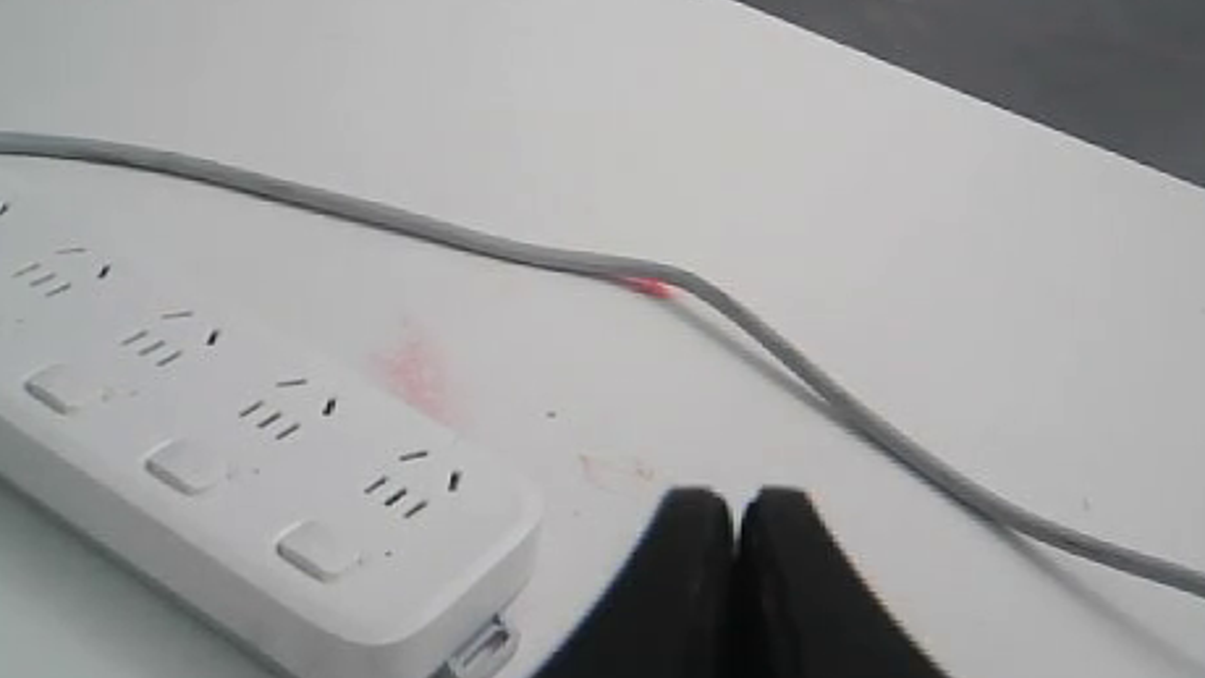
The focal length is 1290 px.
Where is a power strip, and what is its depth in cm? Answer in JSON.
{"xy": [292, 503], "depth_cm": 30.9}
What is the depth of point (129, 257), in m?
0.374
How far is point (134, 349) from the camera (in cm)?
34.2
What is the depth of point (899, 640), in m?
0.089
